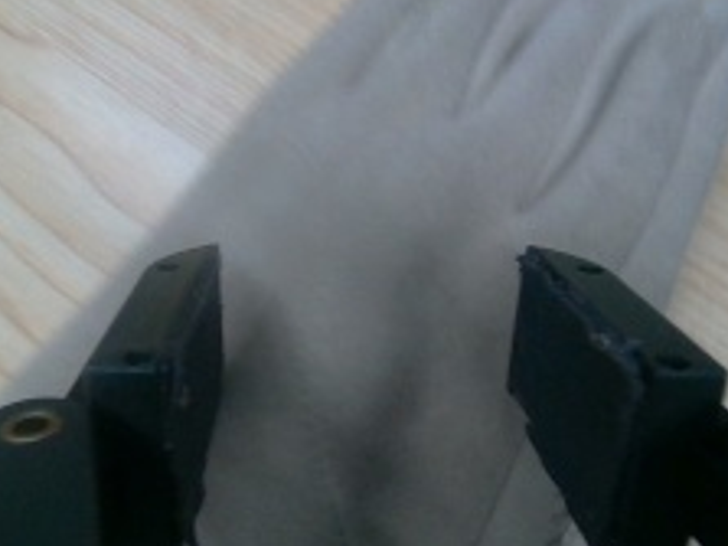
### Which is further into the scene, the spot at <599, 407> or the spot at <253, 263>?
The spot at <253, 263> is more distant.

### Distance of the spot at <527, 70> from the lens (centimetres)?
About 15 cm from the camera.

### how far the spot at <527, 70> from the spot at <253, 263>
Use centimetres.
Just about 7 cm.

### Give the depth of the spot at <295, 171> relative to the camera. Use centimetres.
It's about 14 cm away.

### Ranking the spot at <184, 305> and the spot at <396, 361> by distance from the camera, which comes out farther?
The spot at <396, 361>, I'd say.

